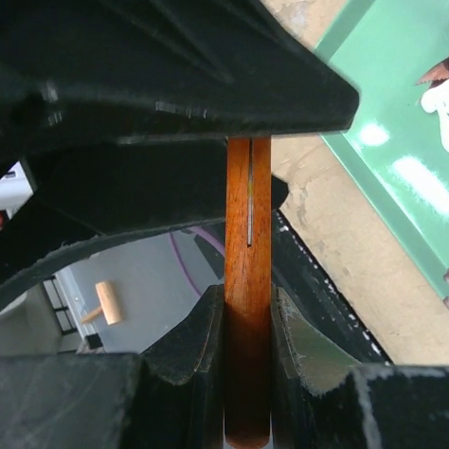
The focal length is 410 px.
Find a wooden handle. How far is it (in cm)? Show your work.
Position in the image: (248, 245)
Endpoints: (225, 293), (270, 293)
Apparent span = 270 - 225 = 45 px
True span: about 1.3 cm
Distance from the camera = focal length * true span / apparent span = 410 * 1.3 / 45 = 11.8 cm
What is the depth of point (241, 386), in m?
0.112
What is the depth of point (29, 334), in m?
2.157
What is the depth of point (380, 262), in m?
0.358
